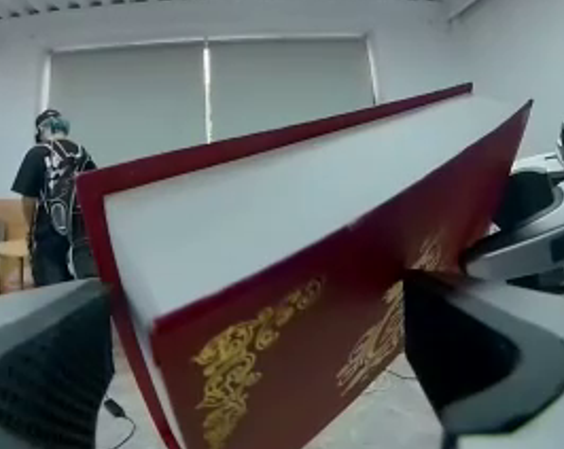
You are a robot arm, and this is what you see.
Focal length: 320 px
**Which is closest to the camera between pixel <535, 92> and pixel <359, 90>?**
pixel <535, 92>

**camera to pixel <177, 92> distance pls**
2.85 meters

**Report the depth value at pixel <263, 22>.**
2.66 meters

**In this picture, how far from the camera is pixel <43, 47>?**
2.38 meters

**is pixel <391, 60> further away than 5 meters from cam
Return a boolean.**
false

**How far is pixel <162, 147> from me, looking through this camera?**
2.95 meters

